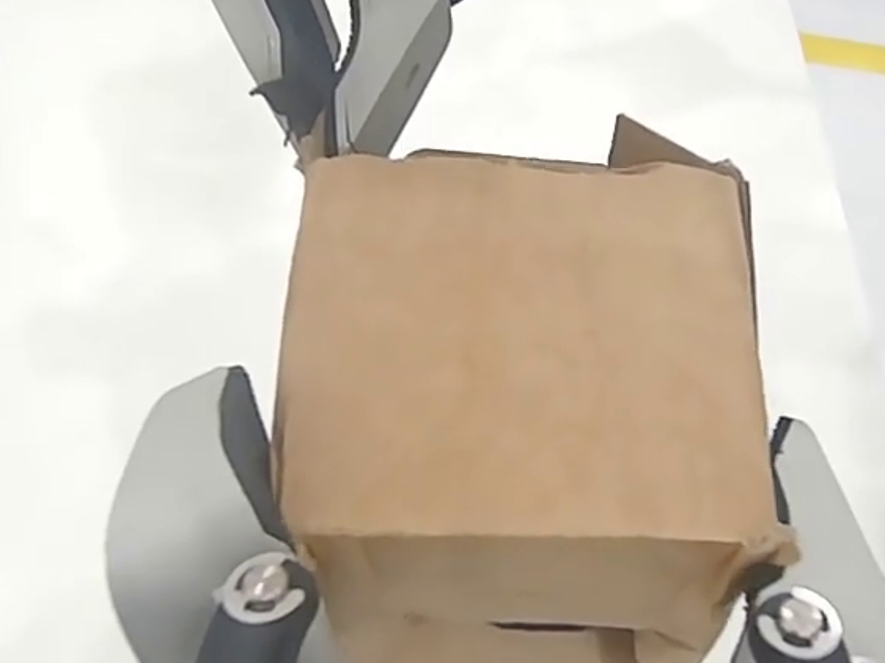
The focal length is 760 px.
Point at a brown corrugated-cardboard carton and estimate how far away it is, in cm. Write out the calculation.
Location: (524, 479)
Opposite edges: (277, 451), (761, 390)
Span in the image = √((761 - 277)² + (451 - 390)²) = 488 px
Real span ≈ 6.8 cm
Depth = focal length × real span / span in the image = 760 × 6.8 / 488 = 10.6 cm
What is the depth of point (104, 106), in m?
0.456
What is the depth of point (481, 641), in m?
0.129
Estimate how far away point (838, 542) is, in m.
0.105
